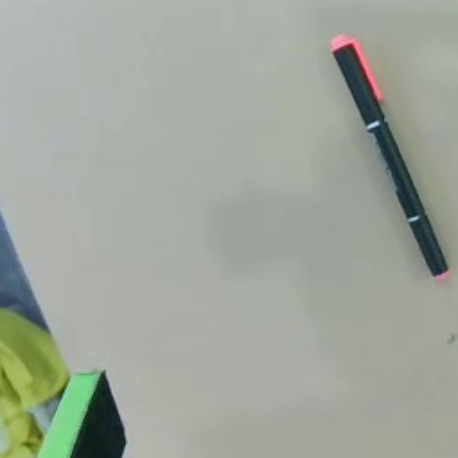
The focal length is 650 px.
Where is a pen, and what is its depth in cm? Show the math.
Position in the image: (347, 52)
Edges: (341, 36), (445, 275)
Apparent span = sqrt((445 - 341)^2 + (275 - 36)^2) = 261 px
Actual span: about 13.5 cm
Distance = focal length * actual span / apparent span = 650 * 13.5 / 261 = 33.6 cm
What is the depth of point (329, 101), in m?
0.345
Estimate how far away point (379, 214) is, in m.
0.346
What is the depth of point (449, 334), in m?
0.345
